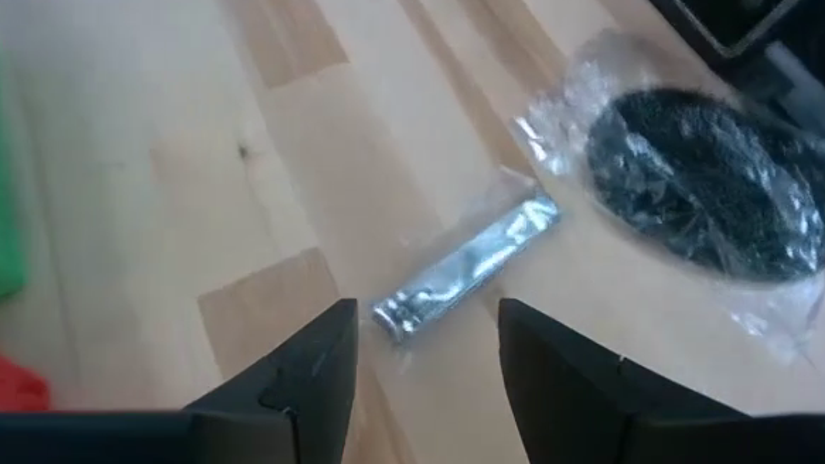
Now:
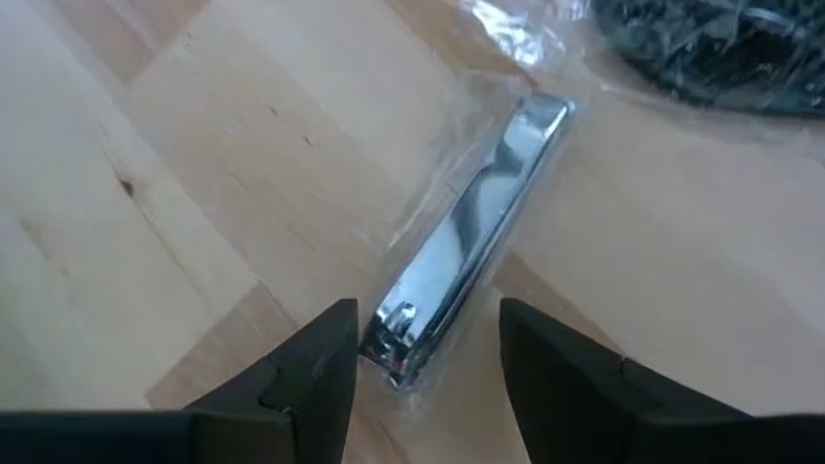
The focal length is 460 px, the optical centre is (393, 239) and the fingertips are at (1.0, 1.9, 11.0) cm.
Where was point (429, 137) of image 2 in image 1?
[467, 196]
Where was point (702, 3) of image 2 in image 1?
[650, 168]
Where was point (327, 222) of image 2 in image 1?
[382, 223]
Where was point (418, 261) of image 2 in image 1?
[435, 269]
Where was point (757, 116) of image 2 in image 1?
[667, 248]
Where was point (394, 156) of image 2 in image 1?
[440, 198]
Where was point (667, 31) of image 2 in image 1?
[628, 176]
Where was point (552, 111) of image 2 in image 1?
[548, 208]
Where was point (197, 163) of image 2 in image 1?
[300, 155]
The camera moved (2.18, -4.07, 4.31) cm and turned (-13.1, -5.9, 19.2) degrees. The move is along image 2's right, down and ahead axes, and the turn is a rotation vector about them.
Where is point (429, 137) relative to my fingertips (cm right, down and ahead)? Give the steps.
Match in image 1: (467, 196)
Lens distortion: small
Corrected for the turn = (467, 196) rotated by (13.1, 5.9, -19.2) degrees = (483, 53)
Disparity in y = 53 - 137 = -84 px
Pixels from centre = 53 - 239 = -186 px
Depth = (focal length * move down - pixels from centre * move ahead) / disparity = (460 * (-4.07) - (-186) * 4.31) / (-84) = (-1872.2 - (-801.66)) / (-84) = -1070.54 / (-84) = 12.7 cm
Right of the camera = (x - centre x) * depth / focal length = (429 - 393) * 12.7 / 460 = 1.0 cm
Down from the camera = (y - centre y) * depth / focal length = (137 - 239) * 12.7 / 460 = -2.8 cm
Offset = (right, down, depth) - fingertips = (1.0, -2.8, 12.7) - (1.0, 1.9, 11.0) = (0.0, -4.7, 1.7) cm
If I closed now, would that point be between the fingertips? no
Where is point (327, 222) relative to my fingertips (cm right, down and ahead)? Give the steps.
Match in image 1: (382, 223)
Lens distortion: small
Corrected for the turn = (382, 223) rotated by (13.1, 5.9, -19.2) degrees = (406, 113)
Disparity in y = 113 - 222 = -109 px
Pixels from centre = 113 - 239 = -126 px
Depth = (focal length * move down - pixels from centre * move ahead) / disparity = (460 * (-4.07) - (-126) * 4.31) / (-109) = (-1872.2 - (-543.06)) / (-109) = -1329.14 / (-109) = 12.2 cm
Right of the camera = (x - centre x) * depth / focal length = (327 - 393) * 12.2 / 460 = -1.8 cm
Down from the camera = (y - centre y) * depth / focal length = (222 - 239) * 12.2 / 460 = -0.5 cm
Offset = (right, down, depth) - fingertips = (-1.8, -0.5, 12.2) - (1.0, 1.9, 11.0) = (-2.8, -2.4, 1.2) cm
If I closed now, would that point be between the fingertips? no
